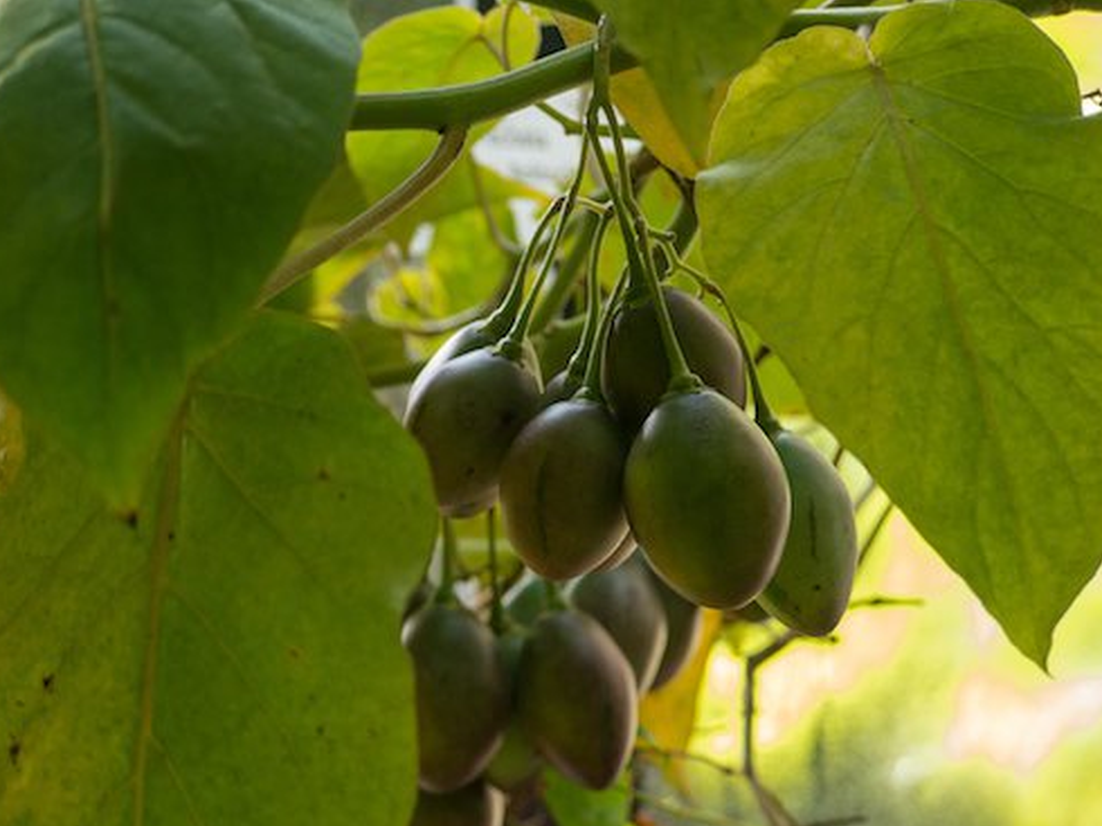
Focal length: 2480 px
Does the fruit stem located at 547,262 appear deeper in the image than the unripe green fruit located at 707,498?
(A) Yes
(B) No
(A)

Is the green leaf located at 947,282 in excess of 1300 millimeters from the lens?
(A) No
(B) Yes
(A)

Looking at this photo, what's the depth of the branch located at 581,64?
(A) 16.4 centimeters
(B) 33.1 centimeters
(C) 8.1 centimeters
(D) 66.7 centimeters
(D)

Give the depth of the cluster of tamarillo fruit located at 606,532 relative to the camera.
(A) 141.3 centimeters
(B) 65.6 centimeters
(B)

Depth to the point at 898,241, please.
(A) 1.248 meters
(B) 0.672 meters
(B)

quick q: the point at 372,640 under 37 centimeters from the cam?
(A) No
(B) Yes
(A)

